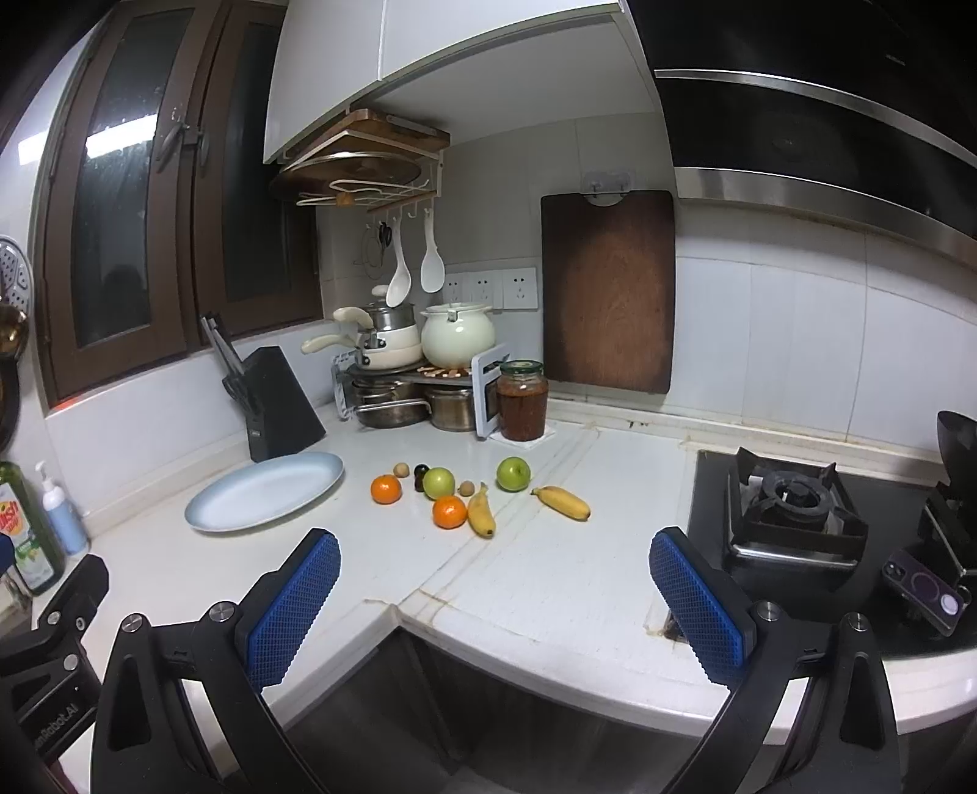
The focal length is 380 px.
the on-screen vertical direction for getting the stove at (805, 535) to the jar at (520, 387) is up
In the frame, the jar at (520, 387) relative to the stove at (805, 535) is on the left.
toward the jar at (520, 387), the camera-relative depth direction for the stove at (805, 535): farther
